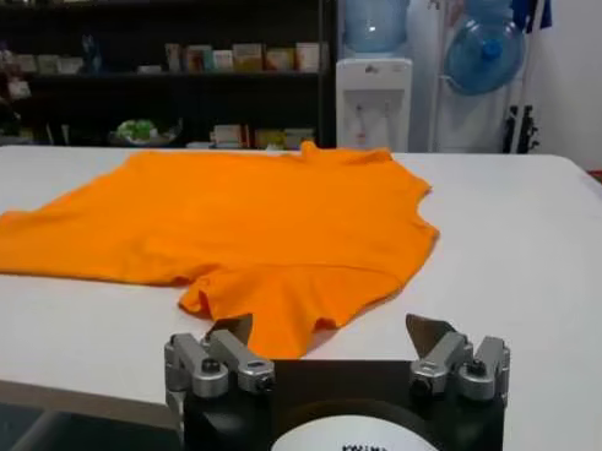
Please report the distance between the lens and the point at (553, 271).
38.5 centimeters
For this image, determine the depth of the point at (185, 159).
76.4 centimeters
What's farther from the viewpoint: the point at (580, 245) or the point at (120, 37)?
The point at (120, 37)
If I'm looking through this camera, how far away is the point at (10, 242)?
48.4 centimeters
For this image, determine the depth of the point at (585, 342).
30.1 centimeters
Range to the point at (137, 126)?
203.3 centimeters
